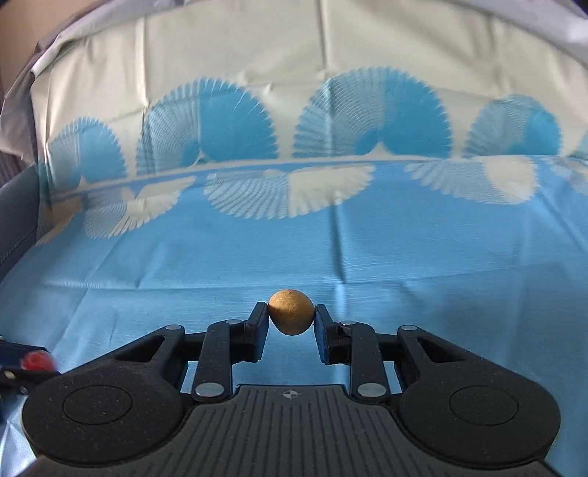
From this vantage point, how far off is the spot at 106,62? 0.360m
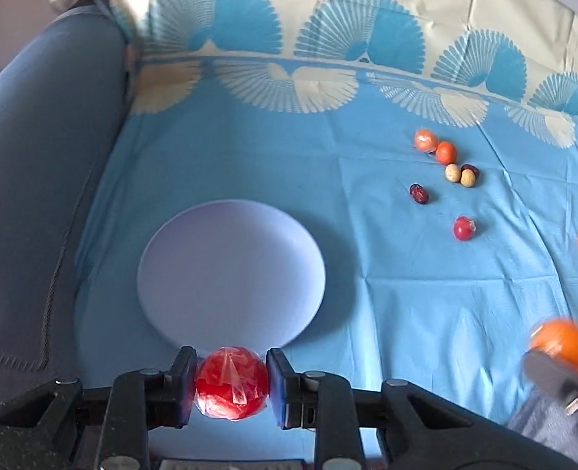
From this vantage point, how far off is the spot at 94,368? 0.319m
